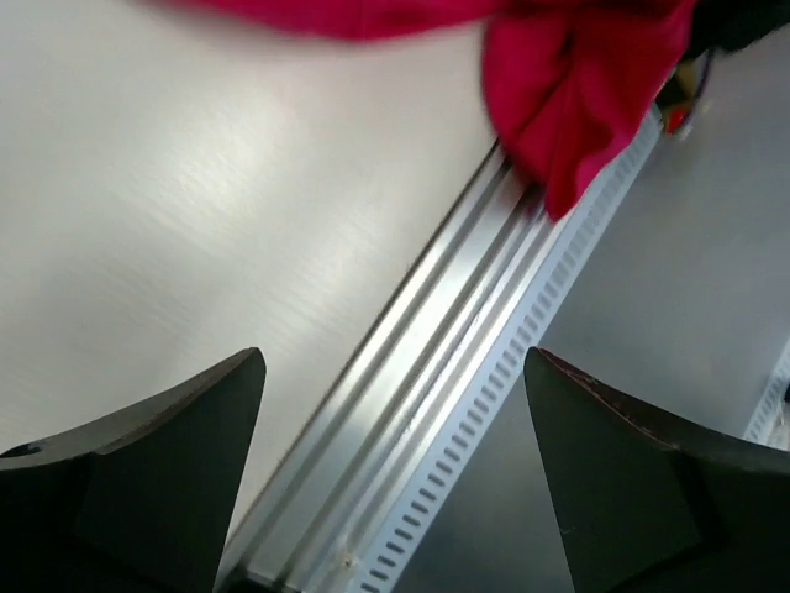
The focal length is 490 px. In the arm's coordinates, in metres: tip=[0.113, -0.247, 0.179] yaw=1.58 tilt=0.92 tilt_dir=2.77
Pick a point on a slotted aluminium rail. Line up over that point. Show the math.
Slotted aluminium rail: at (463, 371)
Spot straight below the gripper: (281, 319)
Gap right in the picture ≈ 0.133 m
Gap up in the picture ≈ -0.043 m
Picture right, in the arm's axes = (cos(yaw), sin(yaw)) = (cos(1.58), sin(1.58)) = (-0.009, 1.000)
Picture up, in the arm's axes = (-sin(yaw), cos(yaw)) = (-1.000, -0.009)
Move = gap right * picture right + gap up * picture up = 0.133 * (-0.009, 1.000) + (-0.043) * (-1.000, -0.009) = (0.042, 0.133) m
Target = tip + move = (0.113, -0.247) + (0.042, 0.133) = (0.155, -0.114) m
Length of the move = sqrt(0.042^2 + 0.133^2) = 0.139 m
Lined up before the move (within 0.02 m)? 0.139 >= 0.02, so no
